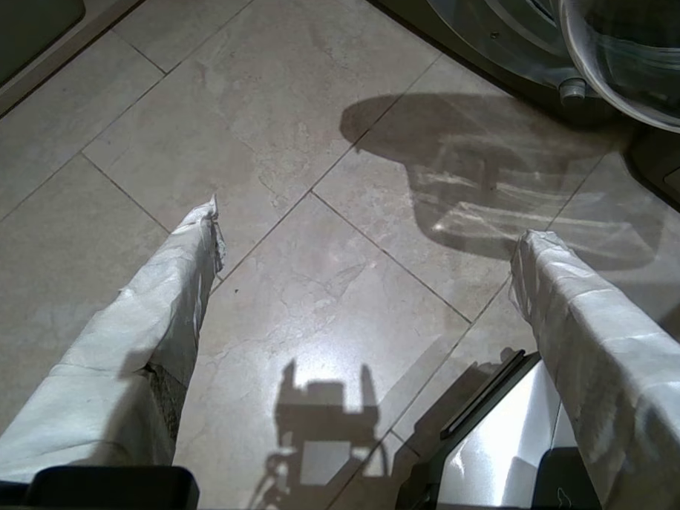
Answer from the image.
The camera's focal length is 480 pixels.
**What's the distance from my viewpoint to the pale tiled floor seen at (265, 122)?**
The pale tiled floor seen at (265, 122) sits about 858 millimeters away.

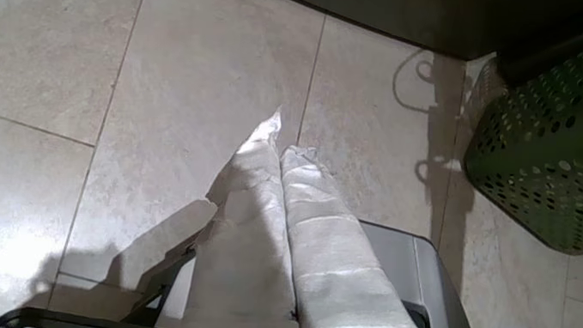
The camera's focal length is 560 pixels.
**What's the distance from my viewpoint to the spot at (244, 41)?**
The spot at (244, 41) sits about 1038 millimeters away.

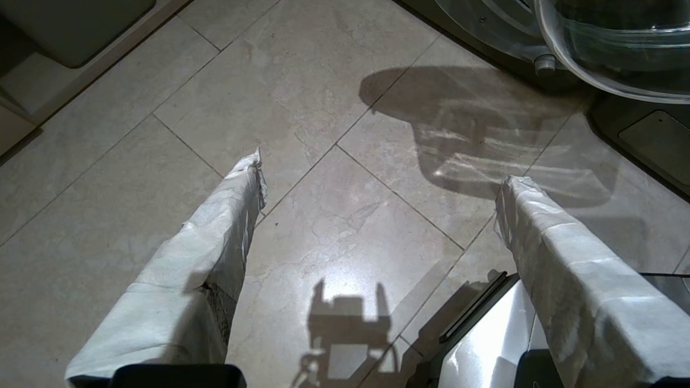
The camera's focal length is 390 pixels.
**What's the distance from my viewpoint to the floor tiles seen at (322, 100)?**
The floor tiles seen at (322, 100) sits about 857 millimeters away.

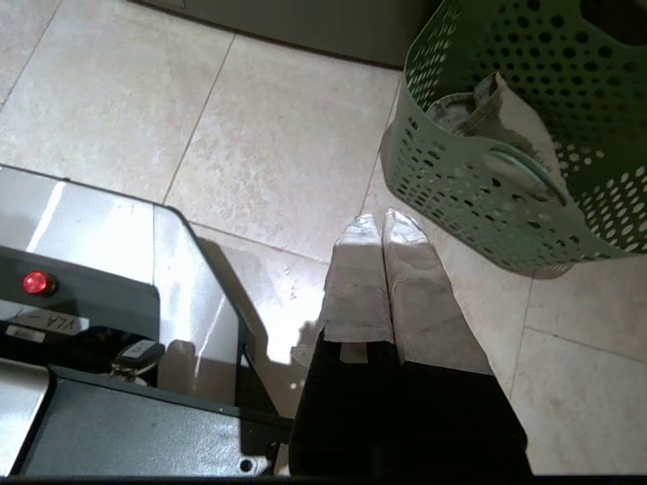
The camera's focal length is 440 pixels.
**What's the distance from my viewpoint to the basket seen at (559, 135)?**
The basket seen at (559, 135) sits about 742 millimeters away.

